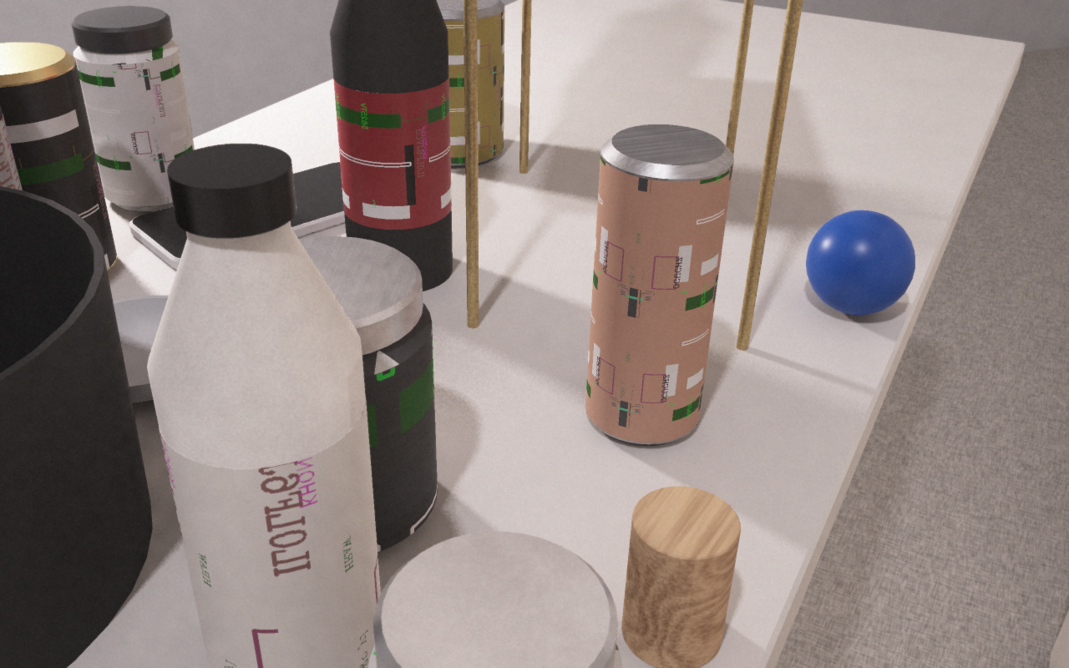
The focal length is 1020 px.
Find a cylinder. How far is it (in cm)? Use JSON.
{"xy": [679, 576], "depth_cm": 32.6}
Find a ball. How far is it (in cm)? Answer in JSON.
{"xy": [860, 262], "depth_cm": 52.6}
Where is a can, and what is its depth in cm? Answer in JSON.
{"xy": [655, 280], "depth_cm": 40.8}
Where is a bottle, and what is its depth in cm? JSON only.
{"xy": [264, 424], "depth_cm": 26.1}
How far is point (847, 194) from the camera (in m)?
0.704
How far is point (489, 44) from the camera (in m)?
0.689
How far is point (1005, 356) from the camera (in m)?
2.025
